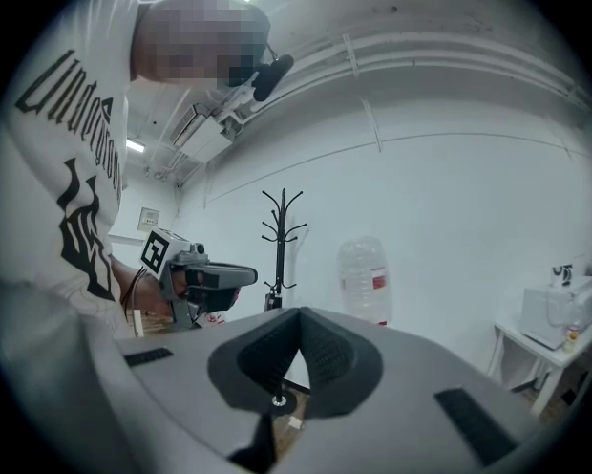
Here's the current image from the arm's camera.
- the point at column 247, row 165 depth (from camera): 1.8 metres
- the point at column 253, row 276 depth (from camera): 0.2 metres
- the point at column 217, row 133 depth (from camera): 1.7 metres
- the point at column 383, row 187 depth (from camera): 0.9 metres
- the point at column 295, row 129 depth (from camera): 1.5 metres
- the point at column 216, row 110 depth (from camera): 1.4 metres
